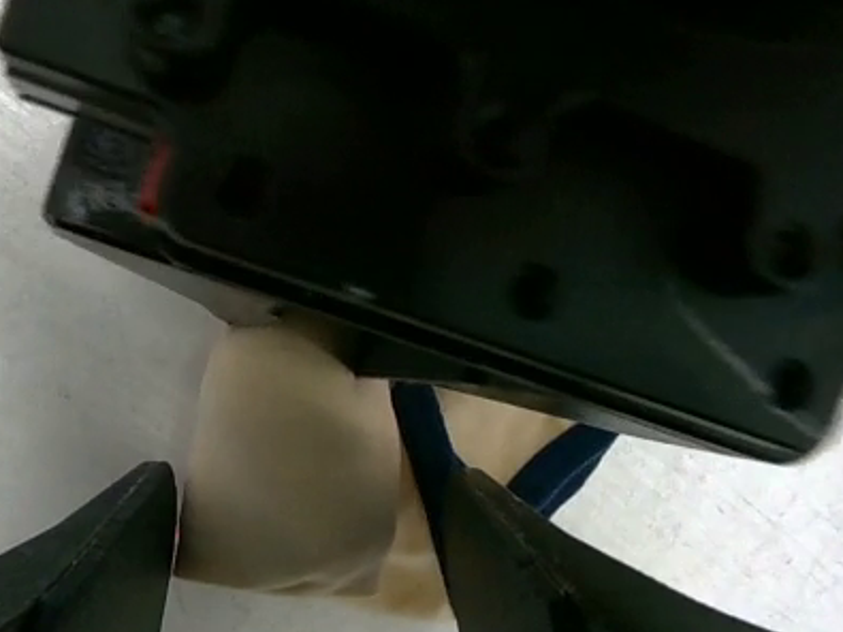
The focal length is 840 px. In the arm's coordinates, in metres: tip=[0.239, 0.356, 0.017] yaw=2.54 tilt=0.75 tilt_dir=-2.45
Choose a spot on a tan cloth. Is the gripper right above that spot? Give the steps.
Tan cloth: at (299, 498)
Where the gripper would land: (290, 453)
Error right in the image ≈ -0.001 m
Error up in the image ≈ -0.004 m
Image right, in the arm's axes = (cos(yaw), sin(yaw)) = (cos(2.54), sin(2.54)) = (-0.824, 0.566)
Image up, in the arm's axes = (-sin(yaw), cos(yaw)) = (-0.566, -0.824)
Move = error right × image right + error up × image up = -0.001 × (-0.824, 0.566) + (-0.004) × (-0.566, -0.824) = (0.003, 0.003) m
Target = tip + move = (0.239, 0.356) + (0.003, 0.003) = (0.242, 0.359) m
Length of the move = √(0.003² + 0.003²) = 0.004 m
Lined up (within 0.02 m)? 0.004 < 0.02, so yes
